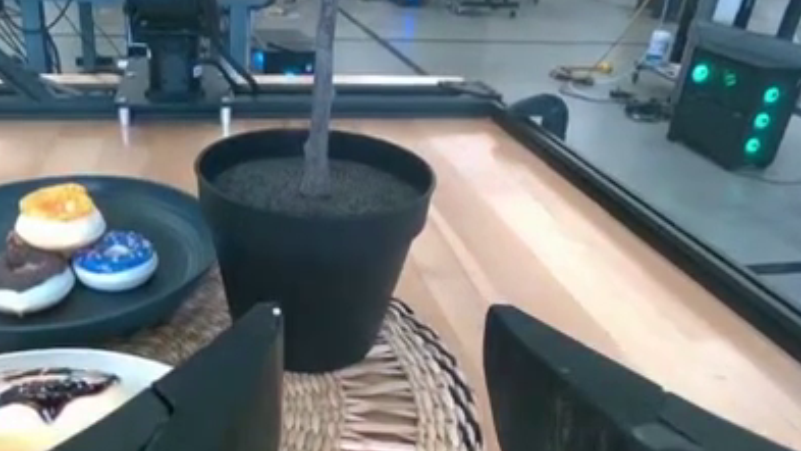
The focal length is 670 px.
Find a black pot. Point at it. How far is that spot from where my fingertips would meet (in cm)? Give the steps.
Where the fingertips would meet: pixel (380, 351), depth ~ 10.9 cm
Black pot: pixel (316, 241), depth ~ 29.7 cm
Forward = object depth - fingertip depth = 29.7 - 10.9 = 18.8 cm
Right of the fingertips ~ -1.0 cm
Down from the fingertips ~ -1.7 cm
Distance = sqrt(forward**2 + right**2 + down**2) = sqrt(18.8**2 + (-1.0)**2 + (-1.7)**2) = 18.9 cm
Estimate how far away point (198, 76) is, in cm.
72.8
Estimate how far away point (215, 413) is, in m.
0.073
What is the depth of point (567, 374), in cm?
8.1
